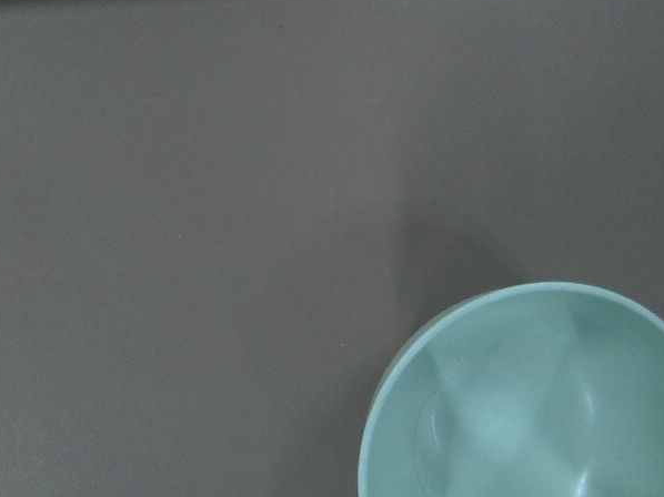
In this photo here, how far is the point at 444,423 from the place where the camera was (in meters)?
0.232

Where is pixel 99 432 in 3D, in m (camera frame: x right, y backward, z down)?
(-0.101, -0.225, 0.080)

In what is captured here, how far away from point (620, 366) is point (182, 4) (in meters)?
0.235

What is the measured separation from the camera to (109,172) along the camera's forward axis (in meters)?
0.220

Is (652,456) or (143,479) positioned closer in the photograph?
(652,456)

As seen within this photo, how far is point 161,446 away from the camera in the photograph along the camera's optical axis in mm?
227

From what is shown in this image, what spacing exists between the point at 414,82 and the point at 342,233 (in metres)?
0.073

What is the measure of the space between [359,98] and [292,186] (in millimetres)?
48

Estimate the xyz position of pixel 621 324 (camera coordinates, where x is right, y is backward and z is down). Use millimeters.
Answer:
(109, -193, 29)

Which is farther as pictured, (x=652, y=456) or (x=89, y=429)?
(x=89, y=429)

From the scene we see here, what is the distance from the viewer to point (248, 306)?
226 mm

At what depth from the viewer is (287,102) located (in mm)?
223

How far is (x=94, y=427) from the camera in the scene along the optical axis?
0.737 ft

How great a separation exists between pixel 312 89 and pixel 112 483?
0.632 feet

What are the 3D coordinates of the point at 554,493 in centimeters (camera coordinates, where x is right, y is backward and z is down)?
(10.0, -22.8, 11.0)

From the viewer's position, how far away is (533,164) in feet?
0.759

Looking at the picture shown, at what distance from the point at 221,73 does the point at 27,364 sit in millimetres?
149

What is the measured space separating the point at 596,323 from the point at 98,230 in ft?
0.679

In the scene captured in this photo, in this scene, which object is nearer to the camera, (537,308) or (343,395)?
(537,308)

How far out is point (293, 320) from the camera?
22.8 cm

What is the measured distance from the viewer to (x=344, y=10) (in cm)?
22.3
